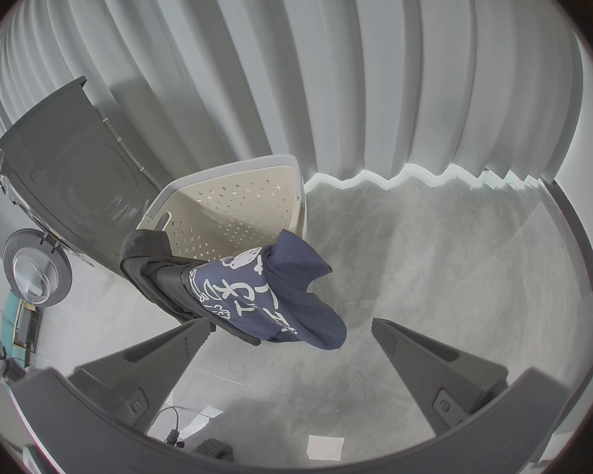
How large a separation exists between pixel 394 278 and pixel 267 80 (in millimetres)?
716

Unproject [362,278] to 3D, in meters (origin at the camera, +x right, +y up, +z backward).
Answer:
(0.201, -0.126, -0.510)

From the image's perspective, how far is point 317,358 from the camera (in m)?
0.407

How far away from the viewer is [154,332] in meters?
0.522

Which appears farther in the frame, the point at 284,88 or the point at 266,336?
the point at 284,88

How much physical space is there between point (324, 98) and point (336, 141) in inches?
6.47

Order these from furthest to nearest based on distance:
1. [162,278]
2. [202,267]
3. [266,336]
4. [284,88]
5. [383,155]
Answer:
1. [383,155]
2. [284,88]
3. [266,336]
4. [162,278]
5. [202,267]

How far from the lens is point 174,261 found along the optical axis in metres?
0.306

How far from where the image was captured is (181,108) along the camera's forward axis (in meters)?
0.495

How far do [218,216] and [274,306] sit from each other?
39.9cm

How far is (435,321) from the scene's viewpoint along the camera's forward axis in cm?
38.5

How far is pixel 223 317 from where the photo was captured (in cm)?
26.7

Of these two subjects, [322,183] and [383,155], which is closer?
[383,155]

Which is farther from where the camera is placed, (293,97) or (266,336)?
(293,97)

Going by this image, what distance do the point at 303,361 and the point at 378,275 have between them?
329 millimetres

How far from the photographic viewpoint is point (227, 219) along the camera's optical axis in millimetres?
510

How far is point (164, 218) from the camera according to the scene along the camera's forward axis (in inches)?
15.19

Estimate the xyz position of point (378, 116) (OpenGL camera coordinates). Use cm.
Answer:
(29.8, 42.8, -51.9)

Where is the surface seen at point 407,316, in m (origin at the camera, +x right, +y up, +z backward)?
(0.307, -0.219, -0.416)

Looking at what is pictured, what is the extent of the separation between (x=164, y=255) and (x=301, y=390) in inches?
18.48

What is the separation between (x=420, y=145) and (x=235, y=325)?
901 millimetres

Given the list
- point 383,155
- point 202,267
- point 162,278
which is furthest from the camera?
point 383,155

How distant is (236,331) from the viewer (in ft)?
1.101
